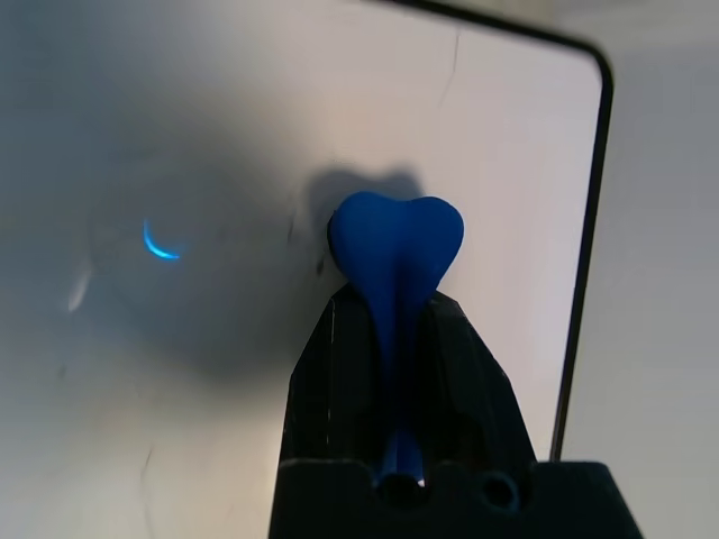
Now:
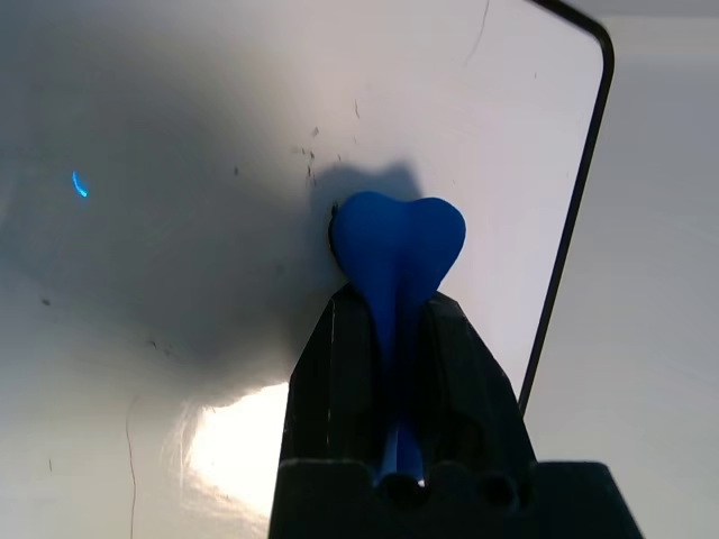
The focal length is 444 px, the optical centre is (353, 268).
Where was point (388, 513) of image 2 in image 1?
on the gripper
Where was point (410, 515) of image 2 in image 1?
on the gripper
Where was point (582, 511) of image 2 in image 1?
on the gripper
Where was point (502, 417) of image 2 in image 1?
on the gripper
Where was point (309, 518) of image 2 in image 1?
on the gripper
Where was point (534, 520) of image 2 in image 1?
on the gripper
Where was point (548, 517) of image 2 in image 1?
on the gripper
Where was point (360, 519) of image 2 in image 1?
on the gripper
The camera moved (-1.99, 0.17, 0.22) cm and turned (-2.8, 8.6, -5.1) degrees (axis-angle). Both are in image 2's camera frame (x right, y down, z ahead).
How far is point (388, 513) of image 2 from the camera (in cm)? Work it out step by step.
Match in image 1: it moves with the camera, so can't triangulate
Depth ≈ 5.9 cm
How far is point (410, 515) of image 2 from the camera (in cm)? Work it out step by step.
Match in image 1: it moves with the camera, so can't triangulate
Depth ≈ 6.0 cm
